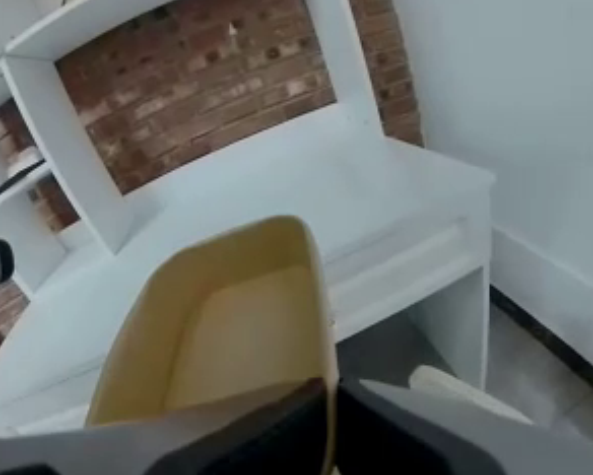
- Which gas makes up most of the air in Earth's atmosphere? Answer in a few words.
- Nitrogen
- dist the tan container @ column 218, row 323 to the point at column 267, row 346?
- 4.4 cm
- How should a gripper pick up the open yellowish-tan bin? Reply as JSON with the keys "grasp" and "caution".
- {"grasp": "Pinch one of the thin side walls at the rim, with one finger inside and one outside", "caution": "Keep it level while lifting and don't squeeze hard enough to bend the wall"}
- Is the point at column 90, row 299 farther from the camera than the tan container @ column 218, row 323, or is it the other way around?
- The point at column 90, row 299
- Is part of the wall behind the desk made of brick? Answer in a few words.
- Yes, behind the shelving.
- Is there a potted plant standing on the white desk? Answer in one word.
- No
